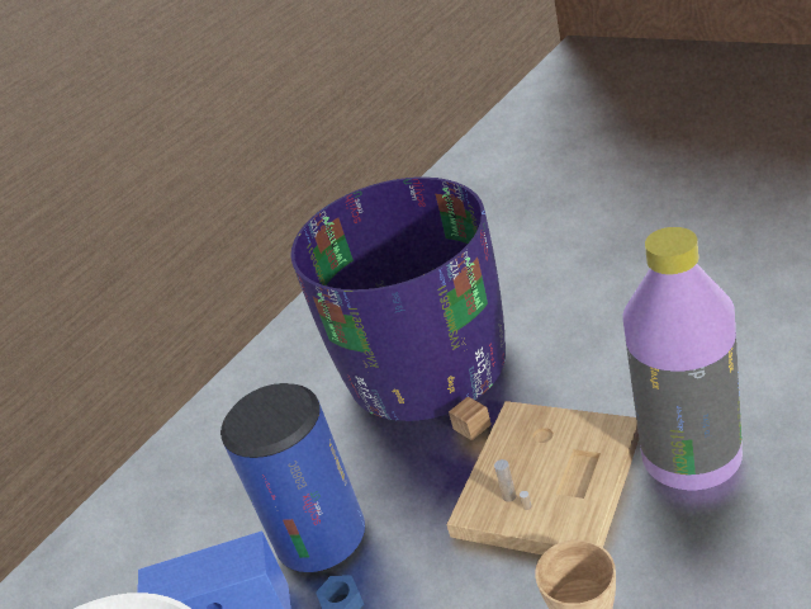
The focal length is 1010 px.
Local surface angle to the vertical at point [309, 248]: 0 deg
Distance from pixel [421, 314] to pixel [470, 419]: 9 centimetres
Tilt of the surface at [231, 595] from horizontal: 90 deg
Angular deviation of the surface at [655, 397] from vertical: 0 deg
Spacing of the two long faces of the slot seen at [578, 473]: 2 centimetres
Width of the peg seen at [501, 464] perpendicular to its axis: 1 centimetre
